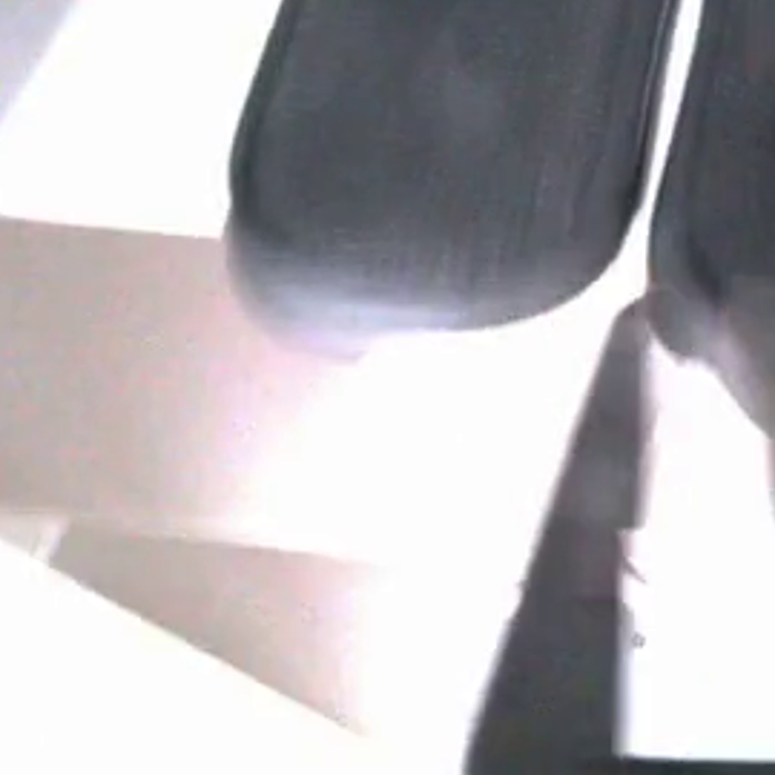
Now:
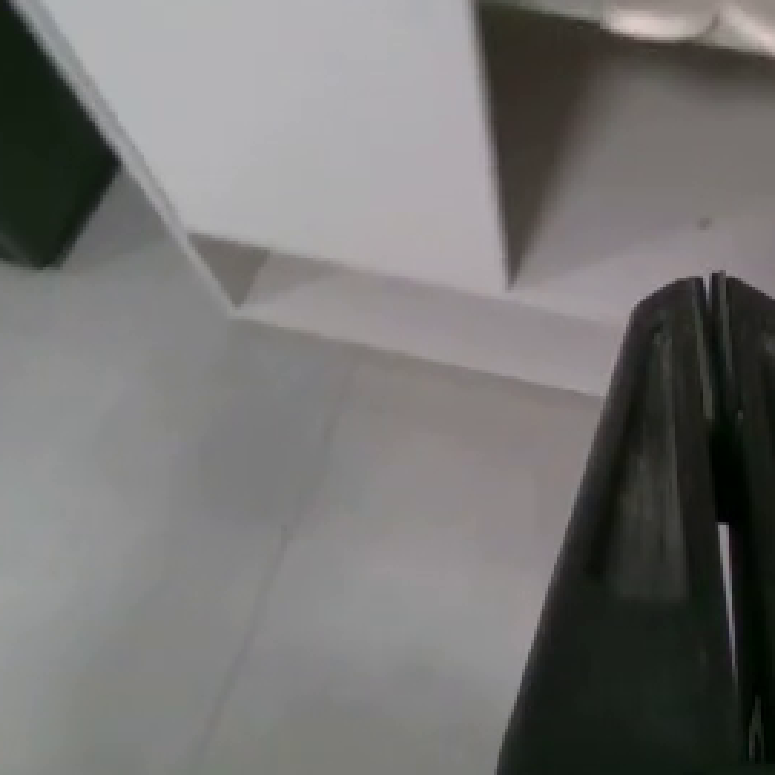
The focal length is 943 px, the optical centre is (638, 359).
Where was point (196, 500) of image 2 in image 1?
out of view
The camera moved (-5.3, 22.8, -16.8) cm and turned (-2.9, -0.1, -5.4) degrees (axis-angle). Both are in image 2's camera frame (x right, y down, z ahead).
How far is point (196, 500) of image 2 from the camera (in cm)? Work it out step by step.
Same point in image 1: out of view, so can't triangulate
Estimated depth ≈ 83.8 cm
